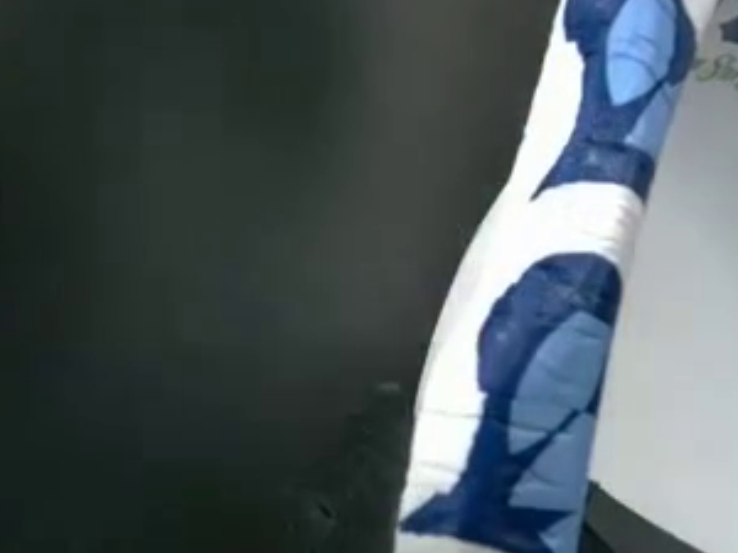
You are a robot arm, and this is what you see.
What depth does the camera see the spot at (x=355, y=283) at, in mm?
354 mm.
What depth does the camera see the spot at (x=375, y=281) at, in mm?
355 mm.
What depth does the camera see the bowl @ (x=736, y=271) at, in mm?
166 mm.
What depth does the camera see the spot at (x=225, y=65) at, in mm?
371 mm.
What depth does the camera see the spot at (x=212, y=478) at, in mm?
322 mm.
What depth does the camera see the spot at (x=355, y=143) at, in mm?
371 mm.
